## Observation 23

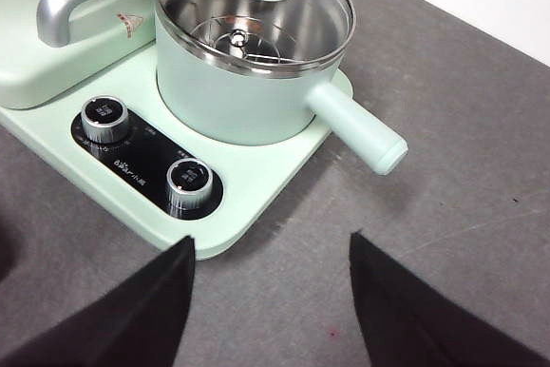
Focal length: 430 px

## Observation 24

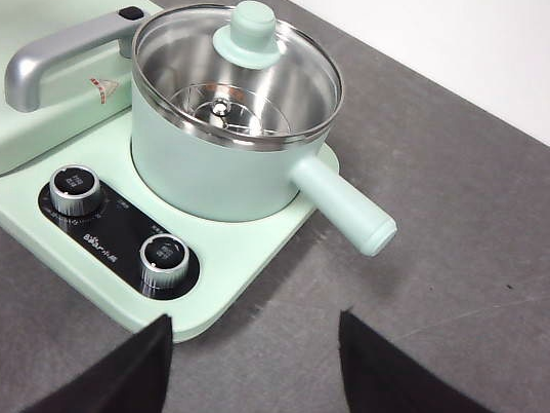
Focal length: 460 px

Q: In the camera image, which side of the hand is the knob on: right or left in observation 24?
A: left
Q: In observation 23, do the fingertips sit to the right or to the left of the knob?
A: right
